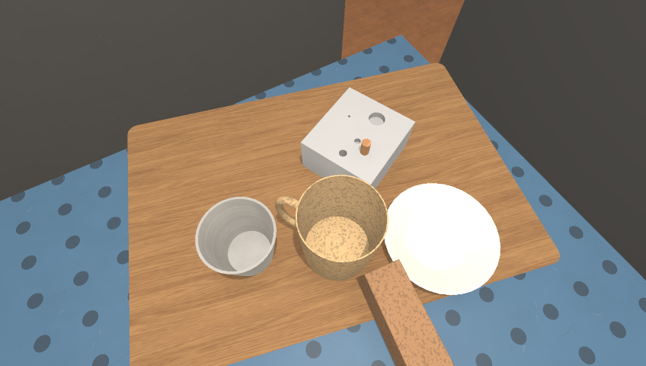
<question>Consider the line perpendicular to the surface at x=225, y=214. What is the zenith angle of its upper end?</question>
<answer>80 degrees</answer>
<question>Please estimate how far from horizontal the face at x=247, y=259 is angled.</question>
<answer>0 degrees</answer>
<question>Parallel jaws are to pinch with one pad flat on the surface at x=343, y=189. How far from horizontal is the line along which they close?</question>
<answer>1 degree</answer>
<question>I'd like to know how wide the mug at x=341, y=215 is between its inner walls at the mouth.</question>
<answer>9.4 centimeters</answer>
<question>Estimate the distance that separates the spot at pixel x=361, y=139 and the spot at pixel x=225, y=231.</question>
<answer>21.9 centimeters</answer>
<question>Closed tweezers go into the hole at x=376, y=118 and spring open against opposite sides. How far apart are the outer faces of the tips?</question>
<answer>2.4 centimeters</answer>
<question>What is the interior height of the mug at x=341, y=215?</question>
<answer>11.5 centimeters</answer>
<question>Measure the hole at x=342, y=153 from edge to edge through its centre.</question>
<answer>1.1 centimeters</answer>
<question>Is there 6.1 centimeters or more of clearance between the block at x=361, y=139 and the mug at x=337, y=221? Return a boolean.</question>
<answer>false</answer>
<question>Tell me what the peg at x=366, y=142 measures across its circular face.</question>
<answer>1.2 centimeters</answer>
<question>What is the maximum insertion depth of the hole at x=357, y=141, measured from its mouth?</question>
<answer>0.8 centimeters</answer>
